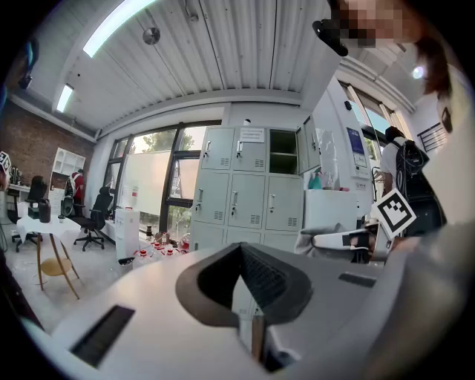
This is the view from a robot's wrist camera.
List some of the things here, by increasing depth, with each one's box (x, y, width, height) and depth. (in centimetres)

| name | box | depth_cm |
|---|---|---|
| gray cloth | [294, 223, 60, 38] | 19.2 |
| gray metal locker | [304, 117, 17, 53] | 68.1 |
| white cabinet | [263, 233, 34, 19] | 79.5 |
| gray metal locker | [266, 177, 37, 54] | 83.2 |
| gray metal locker | [226, 229, 35, 14] | 83.8 |
| gray metal locker | [191, 222, 32, 28] | 86.0 |
| gray metal locker | [228, 174, 38, 55] | 87.5 |
| gray metal locker | [193, 171, 36, 54] | 89.1 |
| gray metal locker | [232, 128, 34, 44] | 91.9 |
| gray metal locker | [201, 127, 33, 43] | 95.3 |

